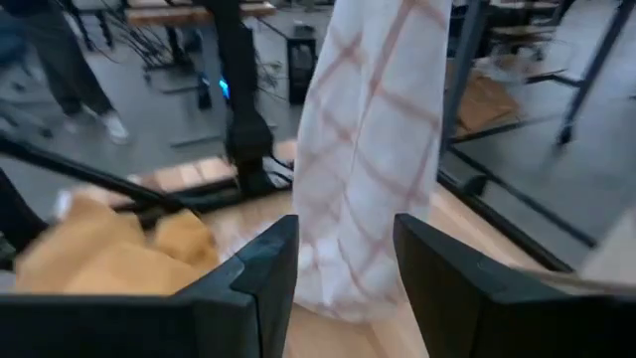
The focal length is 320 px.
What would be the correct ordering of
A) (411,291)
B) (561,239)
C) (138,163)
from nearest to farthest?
1. (411,291)
2. (561,239)
3. (138,163)

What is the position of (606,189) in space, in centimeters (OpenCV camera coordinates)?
(165.9, 6.6, 181.4)

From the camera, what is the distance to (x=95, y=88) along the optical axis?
6.947ft

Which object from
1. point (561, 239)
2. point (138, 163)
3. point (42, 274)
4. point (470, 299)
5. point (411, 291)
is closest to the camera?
point (470, 299)

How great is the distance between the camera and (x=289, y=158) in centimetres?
73.8

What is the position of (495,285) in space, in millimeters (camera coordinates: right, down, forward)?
(34, 21, 61)

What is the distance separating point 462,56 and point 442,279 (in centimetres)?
159.2

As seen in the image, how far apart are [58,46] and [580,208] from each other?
3133 mm

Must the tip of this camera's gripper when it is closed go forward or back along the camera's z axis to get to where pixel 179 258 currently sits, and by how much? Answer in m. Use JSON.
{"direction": "forward", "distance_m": 0.349}

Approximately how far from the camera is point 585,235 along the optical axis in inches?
60.58

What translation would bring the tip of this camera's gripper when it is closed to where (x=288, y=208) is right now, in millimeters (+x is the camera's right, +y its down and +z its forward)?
(-63, 39, 496)

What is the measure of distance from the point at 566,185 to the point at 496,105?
0.66m

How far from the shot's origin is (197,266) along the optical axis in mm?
454

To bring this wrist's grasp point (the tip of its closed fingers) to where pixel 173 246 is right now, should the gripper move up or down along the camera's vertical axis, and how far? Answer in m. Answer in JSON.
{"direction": "down", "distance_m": 0.084}

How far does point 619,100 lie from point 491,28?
167.4cm

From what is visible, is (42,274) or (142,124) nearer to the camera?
(42,274)

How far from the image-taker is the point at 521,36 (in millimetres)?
2049

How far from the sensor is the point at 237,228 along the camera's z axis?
22.10 inches

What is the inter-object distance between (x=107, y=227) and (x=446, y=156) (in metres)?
1.95

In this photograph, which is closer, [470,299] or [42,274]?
[470,299]

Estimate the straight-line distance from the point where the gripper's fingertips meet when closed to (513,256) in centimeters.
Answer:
52.4

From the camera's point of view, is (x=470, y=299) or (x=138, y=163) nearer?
(x=470, y=299)

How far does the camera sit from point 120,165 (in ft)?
6.38

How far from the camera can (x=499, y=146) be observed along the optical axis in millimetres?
2168

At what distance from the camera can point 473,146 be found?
2.17 meters

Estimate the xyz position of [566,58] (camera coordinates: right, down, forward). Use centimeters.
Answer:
(177.3, -84.7, 224.5)

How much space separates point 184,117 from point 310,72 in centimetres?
103.1
